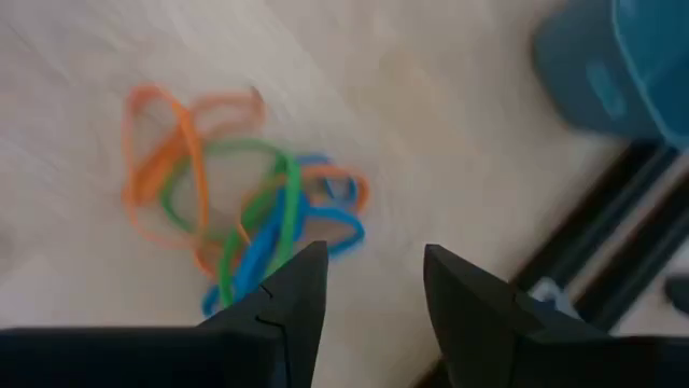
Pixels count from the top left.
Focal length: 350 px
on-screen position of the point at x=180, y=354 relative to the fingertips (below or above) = Below
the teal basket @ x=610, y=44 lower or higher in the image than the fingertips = Higher
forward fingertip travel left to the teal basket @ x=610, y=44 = 8.5 centimetres
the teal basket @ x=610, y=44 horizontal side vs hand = Right
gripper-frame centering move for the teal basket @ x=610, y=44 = Right by 11.6 centimetres, up by 6.5 centimetres
